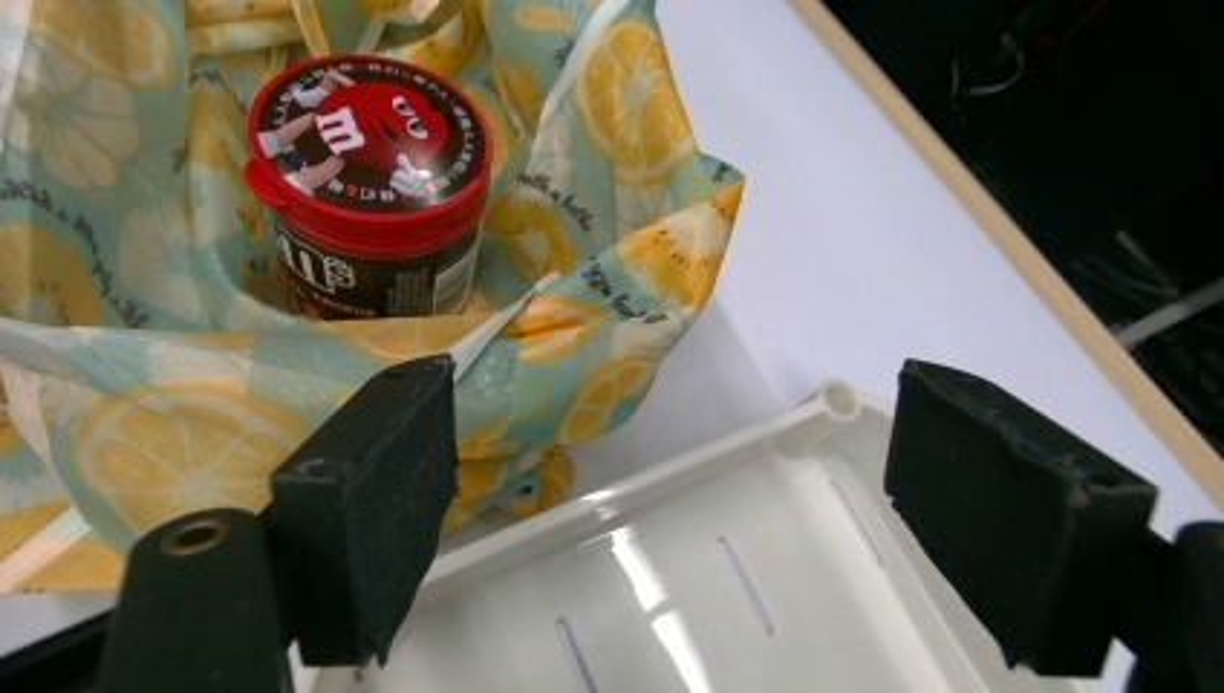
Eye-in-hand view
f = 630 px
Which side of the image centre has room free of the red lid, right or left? Right
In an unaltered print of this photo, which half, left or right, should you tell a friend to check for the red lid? Left
